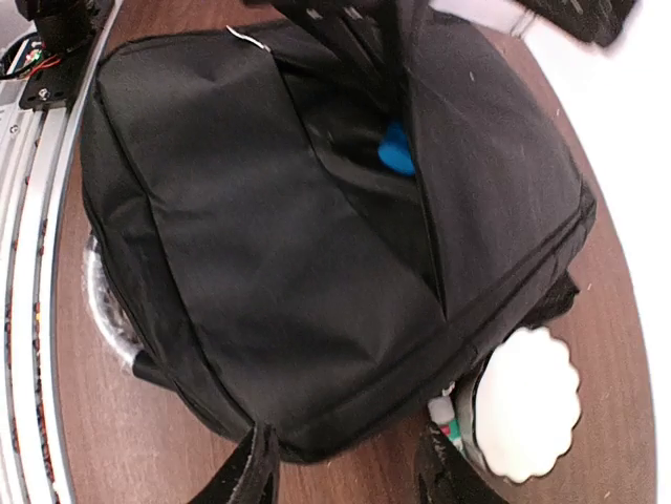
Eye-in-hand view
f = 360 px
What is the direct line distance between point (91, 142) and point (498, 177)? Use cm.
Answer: 25 centimeters
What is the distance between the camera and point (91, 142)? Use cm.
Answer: 17 centimeters
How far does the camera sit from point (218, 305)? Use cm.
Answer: 17 centimeters
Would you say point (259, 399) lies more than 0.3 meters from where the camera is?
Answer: no
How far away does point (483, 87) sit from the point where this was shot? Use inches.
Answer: 10 inches
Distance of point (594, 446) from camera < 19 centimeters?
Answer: no
